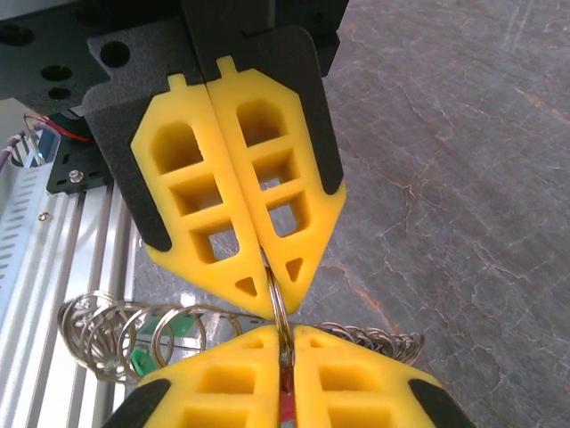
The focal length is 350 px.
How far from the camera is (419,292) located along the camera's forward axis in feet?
0.799

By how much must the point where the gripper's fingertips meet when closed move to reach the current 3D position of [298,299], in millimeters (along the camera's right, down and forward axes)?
(2, -11, 2)

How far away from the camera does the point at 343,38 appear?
446 mm

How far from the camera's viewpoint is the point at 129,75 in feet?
0.253

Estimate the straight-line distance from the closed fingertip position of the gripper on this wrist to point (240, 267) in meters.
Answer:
0.025

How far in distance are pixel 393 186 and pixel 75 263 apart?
0.288 metres

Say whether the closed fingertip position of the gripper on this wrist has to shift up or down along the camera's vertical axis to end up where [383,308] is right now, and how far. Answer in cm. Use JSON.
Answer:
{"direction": "down", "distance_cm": 3.3}

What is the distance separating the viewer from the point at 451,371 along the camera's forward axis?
0.697 ft

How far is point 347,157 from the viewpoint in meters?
0.327

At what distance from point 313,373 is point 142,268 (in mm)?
260

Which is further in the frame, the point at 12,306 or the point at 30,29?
the point at 12,306

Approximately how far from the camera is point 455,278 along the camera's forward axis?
24.5 centimetres

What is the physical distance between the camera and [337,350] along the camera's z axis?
7.5 centimetres

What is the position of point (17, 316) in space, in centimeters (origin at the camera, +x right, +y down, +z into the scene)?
(-22.3, 8.7, 28.4)

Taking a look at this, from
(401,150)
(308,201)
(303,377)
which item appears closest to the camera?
(303,377)

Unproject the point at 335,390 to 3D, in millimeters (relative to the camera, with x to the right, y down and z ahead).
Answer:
(10, 38, 73)

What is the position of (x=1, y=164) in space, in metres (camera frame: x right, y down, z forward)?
(-0.330, -0.053, 0.396)

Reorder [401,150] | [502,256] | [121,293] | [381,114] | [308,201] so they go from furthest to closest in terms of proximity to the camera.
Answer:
[381,114] > [401,150] > [121,293] > [502,256] > [308,201]

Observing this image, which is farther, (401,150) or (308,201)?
(401,150)

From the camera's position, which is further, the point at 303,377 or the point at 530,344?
the point at 530,344

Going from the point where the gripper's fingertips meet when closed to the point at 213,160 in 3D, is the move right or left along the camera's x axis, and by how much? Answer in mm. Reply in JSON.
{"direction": "left", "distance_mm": 18}

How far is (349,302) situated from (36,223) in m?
0.311

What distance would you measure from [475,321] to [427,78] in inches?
10.32

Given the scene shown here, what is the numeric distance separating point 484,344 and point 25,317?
1.132 ft

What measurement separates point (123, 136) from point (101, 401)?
0.772 feet

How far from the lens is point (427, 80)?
373 mm

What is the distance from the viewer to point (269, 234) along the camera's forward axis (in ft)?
0.294
